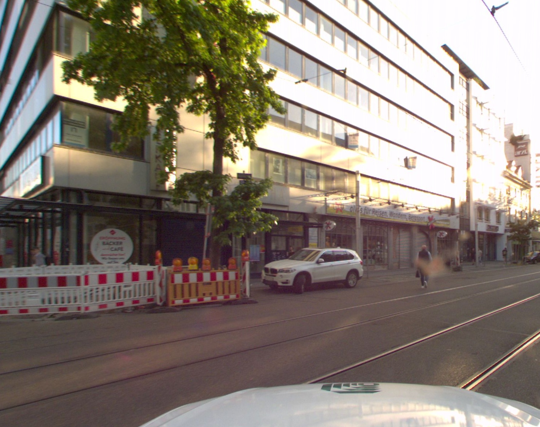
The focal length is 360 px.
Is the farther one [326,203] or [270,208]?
[326,203]

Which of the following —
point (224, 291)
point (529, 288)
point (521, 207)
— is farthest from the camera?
point (521, 207)

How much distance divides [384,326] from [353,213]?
16476mm

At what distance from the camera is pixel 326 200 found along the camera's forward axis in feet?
70.6

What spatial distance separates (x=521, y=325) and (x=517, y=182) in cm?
5000

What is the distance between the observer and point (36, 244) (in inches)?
743

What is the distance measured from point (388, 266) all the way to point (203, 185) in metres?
17.7

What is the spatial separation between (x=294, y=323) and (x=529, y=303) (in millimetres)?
7320

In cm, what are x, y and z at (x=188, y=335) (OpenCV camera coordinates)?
(-149, 234, 718)

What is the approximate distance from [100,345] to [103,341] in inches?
12.1

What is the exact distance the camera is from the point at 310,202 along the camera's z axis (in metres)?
20.7

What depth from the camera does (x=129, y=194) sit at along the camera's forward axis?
15.2 meters

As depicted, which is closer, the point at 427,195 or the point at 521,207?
the point at 427,195

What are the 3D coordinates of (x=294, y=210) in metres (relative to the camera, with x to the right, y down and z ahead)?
(1.53, -0.16, 20.00)

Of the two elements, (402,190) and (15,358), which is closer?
(15,358)

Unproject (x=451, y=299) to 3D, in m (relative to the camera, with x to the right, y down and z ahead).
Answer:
(5.98, 2.75, 10.55)

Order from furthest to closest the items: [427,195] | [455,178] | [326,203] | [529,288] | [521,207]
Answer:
[521,207]
[455,178]
[427,195]
[326,203]
[529,288]

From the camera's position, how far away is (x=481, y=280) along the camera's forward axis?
17.0 meters

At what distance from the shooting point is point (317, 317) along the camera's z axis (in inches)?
324

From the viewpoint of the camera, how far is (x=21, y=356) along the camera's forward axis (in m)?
6.29

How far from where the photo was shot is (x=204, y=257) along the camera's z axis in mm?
17300

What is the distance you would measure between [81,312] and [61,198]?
6.33m

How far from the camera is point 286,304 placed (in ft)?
36.6
